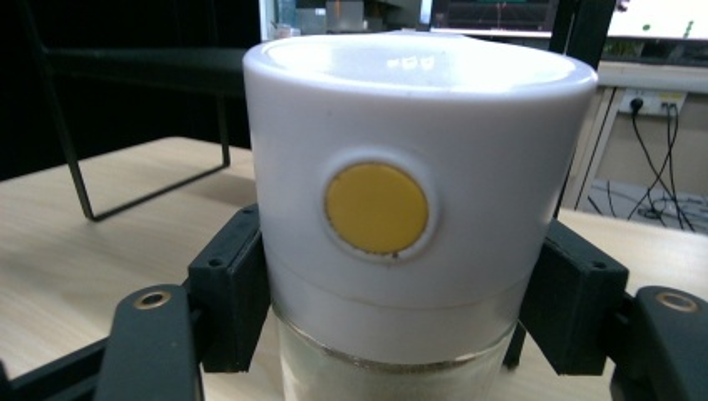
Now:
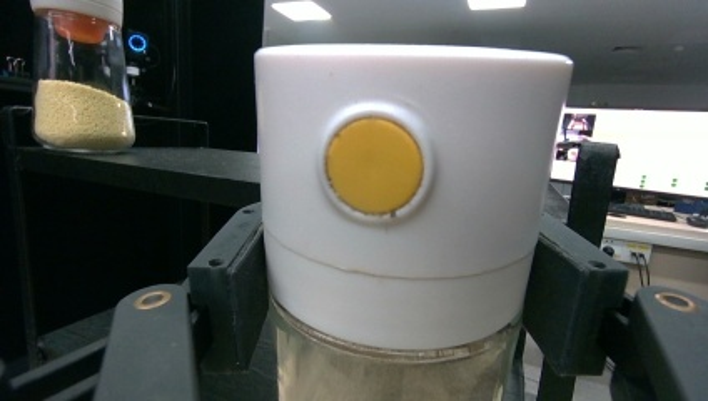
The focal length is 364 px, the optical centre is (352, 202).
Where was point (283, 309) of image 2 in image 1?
on the gripper
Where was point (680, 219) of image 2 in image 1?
out of view
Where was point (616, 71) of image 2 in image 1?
out of view
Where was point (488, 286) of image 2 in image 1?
moved
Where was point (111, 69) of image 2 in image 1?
out of view
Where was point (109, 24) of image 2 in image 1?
out of view
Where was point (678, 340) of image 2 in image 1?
on the gripper
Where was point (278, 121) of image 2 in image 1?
moved
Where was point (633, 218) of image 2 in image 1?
[672, 66]
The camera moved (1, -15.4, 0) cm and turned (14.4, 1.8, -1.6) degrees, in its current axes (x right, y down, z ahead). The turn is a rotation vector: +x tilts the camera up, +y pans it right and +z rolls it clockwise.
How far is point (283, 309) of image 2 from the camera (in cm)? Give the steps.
In image 1: it moves with the camera, so can't triangulate
Estimated depth ≈ 7.3 cm
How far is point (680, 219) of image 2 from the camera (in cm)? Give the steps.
In image 1: out of view, so can't triangulate
Estimated depth ≈ 126.7 cm
